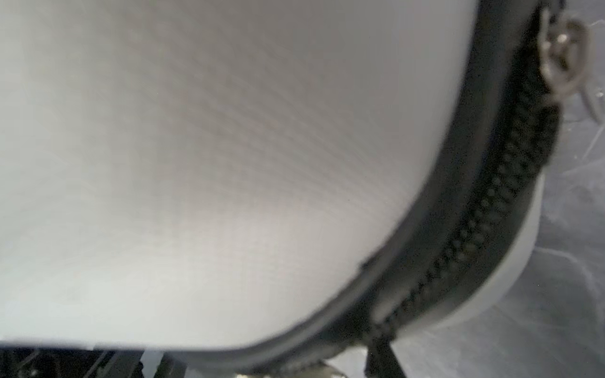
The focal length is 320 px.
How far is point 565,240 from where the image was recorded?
128 millimetres

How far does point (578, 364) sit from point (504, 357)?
0.025 metres

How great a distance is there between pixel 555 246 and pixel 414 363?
0.268 ft

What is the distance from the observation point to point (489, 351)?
0.449ft

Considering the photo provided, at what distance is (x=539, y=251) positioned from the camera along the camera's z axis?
0.133 metres

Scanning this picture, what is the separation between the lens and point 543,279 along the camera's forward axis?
0.130 metres

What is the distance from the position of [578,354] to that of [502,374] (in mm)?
29

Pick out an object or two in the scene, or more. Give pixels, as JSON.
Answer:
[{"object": "black zipper band", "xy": [493, 197]}, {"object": "white shell", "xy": [148, 89]}]

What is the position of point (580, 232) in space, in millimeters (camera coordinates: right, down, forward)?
(116, 17, 125)

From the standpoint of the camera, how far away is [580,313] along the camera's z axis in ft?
0.392

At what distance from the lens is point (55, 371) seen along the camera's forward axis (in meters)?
0.160

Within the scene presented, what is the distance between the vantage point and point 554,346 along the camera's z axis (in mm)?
123

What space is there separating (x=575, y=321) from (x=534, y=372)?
2.5cm

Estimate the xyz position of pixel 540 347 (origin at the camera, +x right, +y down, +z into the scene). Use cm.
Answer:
(9.7, 6.0, 12.5)

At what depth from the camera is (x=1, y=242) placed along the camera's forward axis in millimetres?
50
